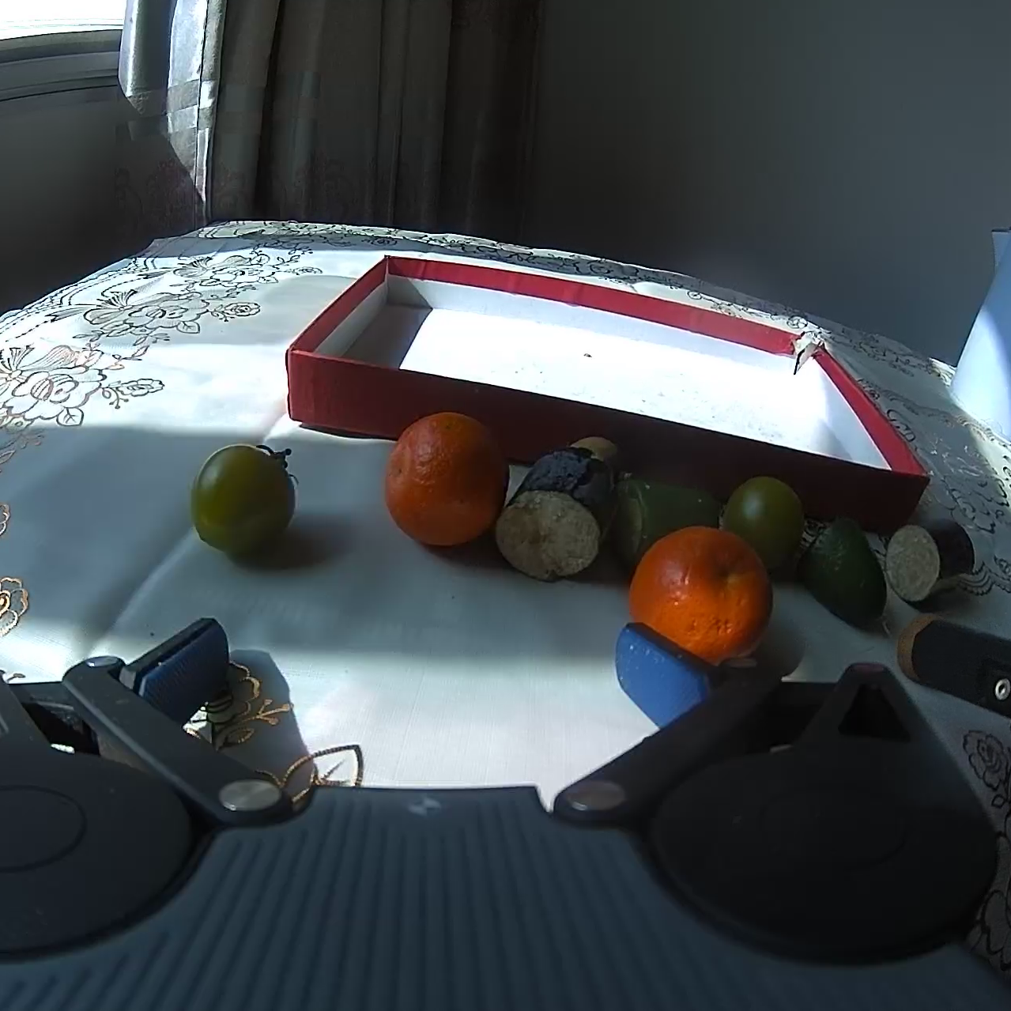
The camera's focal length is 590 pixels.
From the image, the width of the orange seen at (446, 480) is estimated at 0.039 m.
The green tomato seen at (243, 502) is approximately 0.034 m in width.
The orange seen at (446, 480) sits 0.177 m from the camera.
